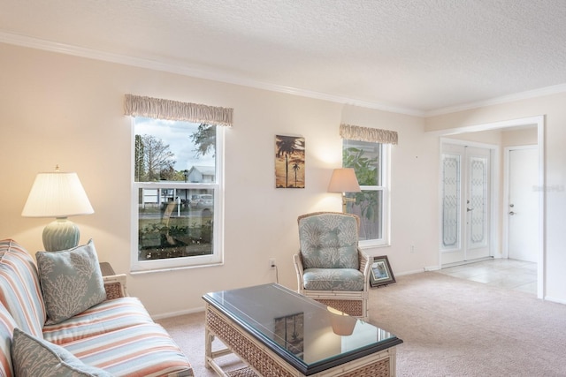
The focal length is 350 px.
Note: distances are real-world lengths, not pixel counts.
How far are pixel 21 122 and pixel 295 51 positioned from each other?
230cm

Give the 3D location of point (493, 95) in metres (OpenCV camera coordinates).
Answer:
(2.63, -1.16, 4.32)

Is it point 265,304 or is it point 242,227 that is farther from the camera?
point 242,227

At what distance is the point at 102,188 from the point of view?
3064mm

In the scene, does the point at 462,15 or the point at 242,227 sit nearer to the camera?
the point at 462,15

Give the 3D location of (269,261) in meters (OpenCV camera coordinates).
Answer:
(-0.15, 0.83, 3.90)

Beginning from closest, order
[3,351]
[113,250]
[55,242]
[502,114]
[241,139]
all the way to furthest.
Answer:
[3,351]
[55,242]
[113,250]
[241,139]
[502,114]

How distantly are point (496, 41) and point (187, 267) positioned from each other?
3368 mm

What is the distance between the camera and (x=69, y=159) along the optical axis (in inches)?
115

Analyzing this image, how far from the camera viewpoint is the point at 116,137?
10.2 ft

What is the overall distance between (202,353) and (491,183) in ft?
19.6

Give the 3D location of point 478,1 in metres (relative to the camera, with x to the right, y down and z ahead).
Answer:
(1.21, -1.17, 2.15)

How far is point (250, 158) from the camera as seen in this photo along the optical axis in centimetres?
379

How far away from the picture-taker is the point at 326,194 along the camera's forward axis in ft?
14.3

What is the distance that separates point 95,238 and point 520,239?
22.0 feet

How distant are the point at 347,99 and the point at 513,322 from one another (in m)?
3.03

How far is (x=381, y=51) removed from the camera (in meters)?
2.96

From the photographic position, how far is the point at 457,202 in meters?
5.92

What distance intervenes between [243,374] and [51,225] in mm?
1743

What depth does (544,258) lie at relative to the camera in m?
3.97

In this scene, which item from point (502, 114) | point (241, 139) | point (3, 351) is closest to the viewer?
point (3, 351)

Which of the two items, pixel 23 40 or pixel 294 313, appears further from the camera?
pixel 23 40

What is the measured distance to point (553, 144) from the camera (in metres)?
3.95
